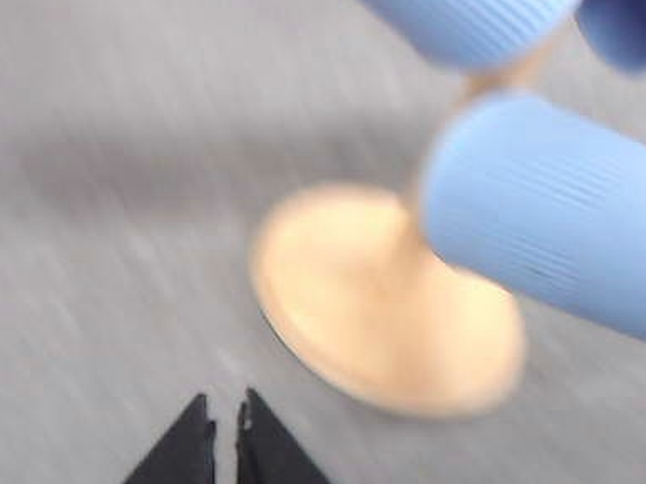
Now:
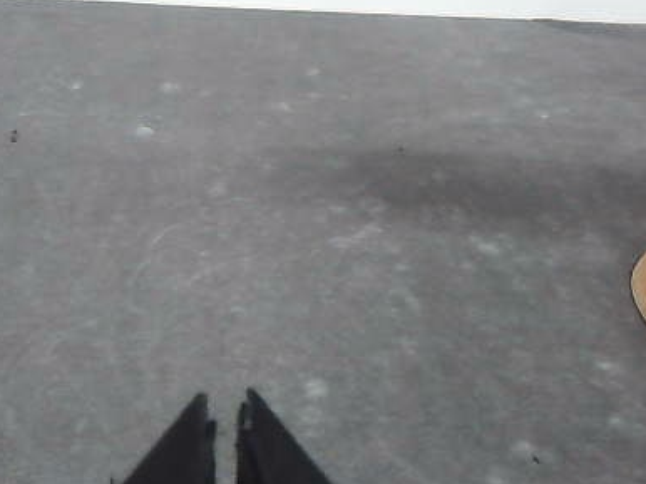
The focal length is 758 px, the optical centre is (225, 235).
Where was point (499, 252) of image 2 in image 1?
[153, 252]
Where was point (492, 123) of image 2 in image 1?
[156, 88]
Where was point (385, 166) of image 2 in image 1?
[52, 159]
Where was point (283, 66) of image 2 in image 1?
out of view
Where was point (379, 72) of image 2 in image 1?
[47, 27]
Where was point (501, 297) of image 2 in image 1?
[151, 305]
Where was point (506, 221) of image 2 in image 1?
[161, 214]
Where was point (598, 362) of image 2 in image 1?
[224, 360]
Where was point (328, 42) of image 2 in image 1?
out of view
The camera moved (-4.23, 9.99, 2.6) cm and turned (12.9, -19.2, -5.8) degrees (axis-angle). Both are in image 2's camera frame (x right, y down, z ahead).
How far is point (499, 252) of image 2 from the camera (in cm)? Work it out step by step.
Match in image 1: (153, 252)
Lens distortion: small
Without the rotation = (153, 252) rotated by (-12.9, 19.2, 5.8) degrees = (403, 436)
Shift in y = 436 - 252 = 184 px
Pixels from centre = 436 - 235 = 201 px
Depth = (focal length * move down - pixels from centre * move ahead) / shift = (758 * 9.99 - 201 * 2.6) / 184 = (7572.42 - 522.6) / 184 = 7049.82 / 184 = 38.3 cm
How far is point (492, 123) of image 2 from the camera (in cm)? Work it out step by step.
Match in image 1: (156, 88)
Lens distortion: small
Without the rotation = (156, 88) rotated by (-12.9, 19.2, 5.8) degrees = (420, 267)
Shift in y = 267 - 123 = 144 px
Pixels from centre = 267 - 235 = 32 px
Depth = (focal length * move down - pixels from centre * move ahead) / shift = (758 * 9.99 - 32 * 2.6) / 144 = (7572.42 - 83.2) / 144 = 7489.22 / 144 = 52.0 cm
